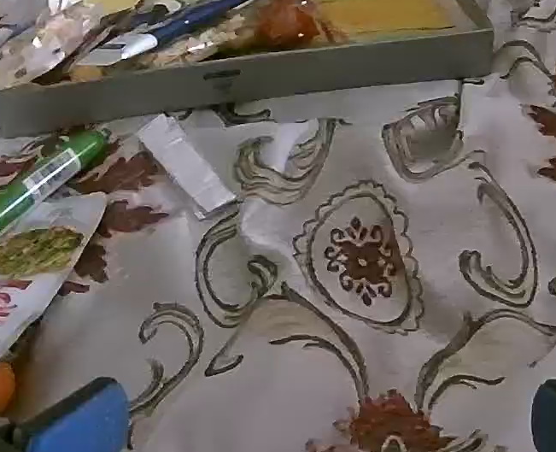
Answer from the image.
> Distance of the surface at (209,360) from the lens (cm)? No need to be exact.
approx. 26 cm
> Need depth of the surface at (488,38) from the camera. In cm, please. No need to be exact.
approx. 39 cm
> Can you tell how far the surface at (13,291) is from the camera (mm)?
approx. 277 mm
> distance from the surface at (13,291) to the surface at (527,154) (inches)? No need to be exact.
approx. 10 in
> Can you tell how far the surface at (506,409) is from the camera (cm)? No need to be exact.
approx. 22 cm
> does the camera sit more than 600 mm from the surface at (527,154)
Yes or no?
no
